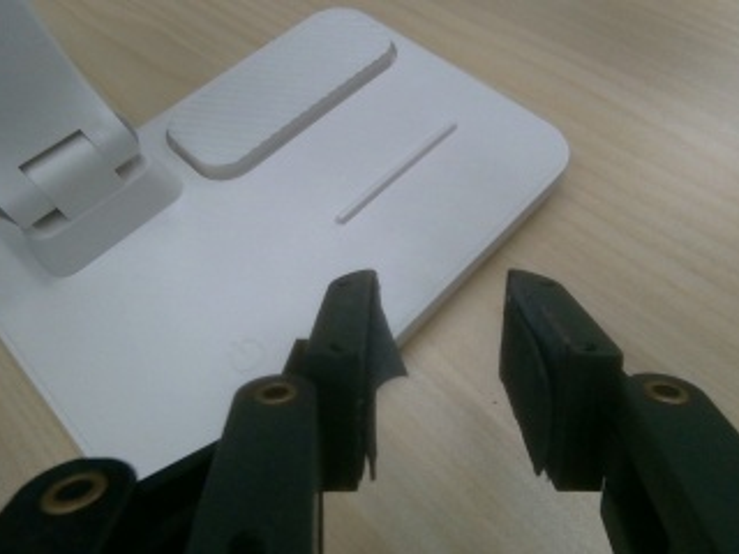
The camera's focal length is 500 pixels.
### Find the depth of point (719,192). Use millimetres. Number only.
167

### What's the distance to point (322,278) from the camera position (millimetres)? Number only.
148

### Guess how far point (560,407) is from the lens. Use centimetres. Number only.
7.0

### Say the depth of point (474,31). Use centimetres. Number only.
22.3

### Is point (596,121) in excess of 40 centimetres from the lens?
no

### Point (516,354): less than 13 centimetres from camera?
yes

